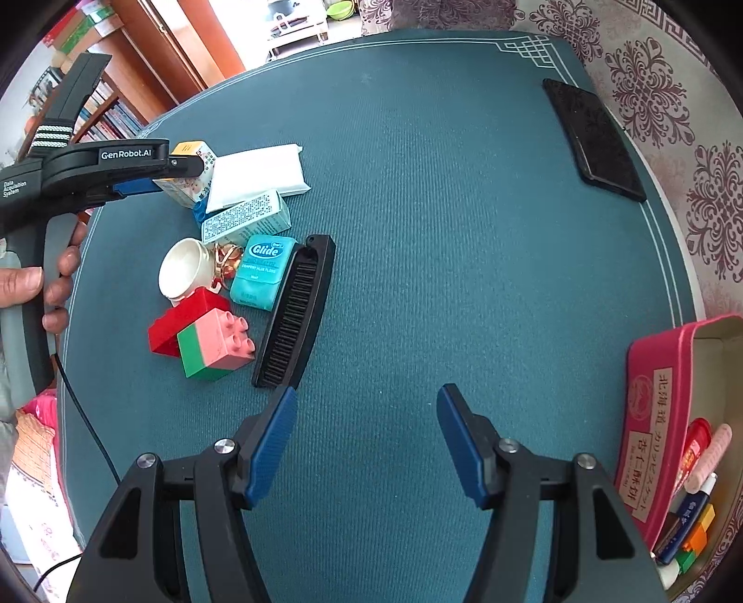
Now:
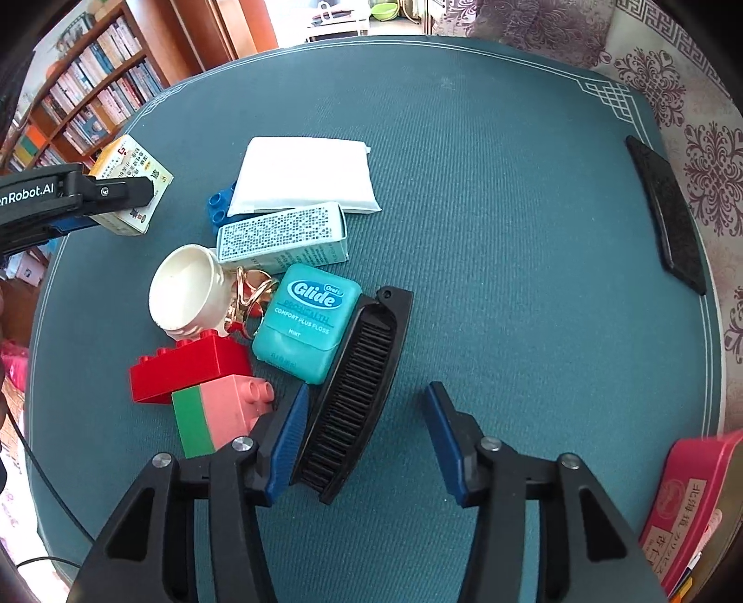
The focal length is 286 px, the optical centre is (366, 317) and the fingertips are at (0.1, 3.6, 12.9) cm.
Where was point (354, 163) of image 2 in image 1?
[287, 160]
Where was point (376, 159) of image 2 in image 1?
[308, 153]
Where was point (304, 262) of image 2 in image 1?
[259, 233]
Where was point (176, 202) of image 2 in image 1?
[171, 213]
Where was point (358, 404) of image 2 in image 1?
[296, 315]
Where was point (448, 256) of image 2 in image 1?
[364, 209]
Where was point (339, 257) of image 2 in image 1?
[283, 225]
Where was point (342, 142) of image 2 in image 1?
[278, 148]
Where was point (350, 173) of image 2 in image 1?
[284, 168]
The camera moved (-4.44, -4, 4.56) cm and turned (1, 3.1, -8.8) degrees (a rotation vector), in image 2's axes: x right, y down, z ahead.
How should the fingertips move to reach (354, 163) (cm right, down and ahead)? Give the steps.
Match in image 1: (287, 160)
Lens distortion: too large to triangulate
Estimated depth ≈ 14.3 cm
Right of the camera ≈ -0.7 cm
Down from the camera ≈ -8.6 cm
From the fingertips = (right, down, depth) - fingertips = (-0.7, -8.6, 14.3) - (0.1, 3.6, 12.9) = (-0.8, -12.2, 1.4) cm
Is that point where the fingertips would close? no
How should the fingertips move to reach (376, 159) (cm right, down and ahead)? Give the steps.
Match in image 1: (308, 153)
Lens distortion: too large to triangulate
Estimated depth ≈ 16.2 cm
Right of the camera ≈ 0.6 cm
Down from the camera ≈ -10.0 cm
From the fingertips = (right, down, depth) - fingertips = (0.6, -10.0, 16.2) - (0.1, 3.6, 12.9) = (0.5, -13.6, 3.3) cm
Is that point where the fingertips would close? no
